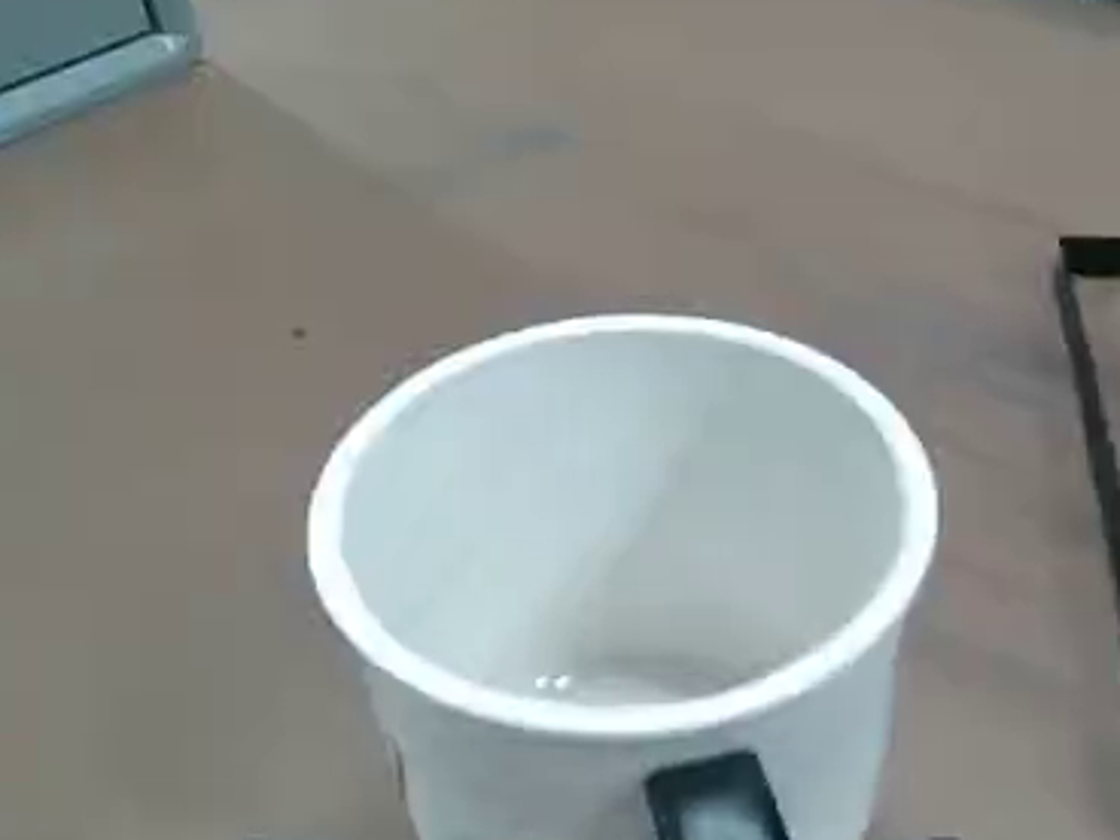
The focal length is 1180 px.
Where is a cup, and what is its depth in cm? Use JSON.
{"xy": [625, 625], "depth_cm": 24.5}
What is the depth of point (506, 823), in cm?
16.2
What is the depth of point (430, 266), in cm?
40.3
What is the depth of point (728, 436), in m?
0.218
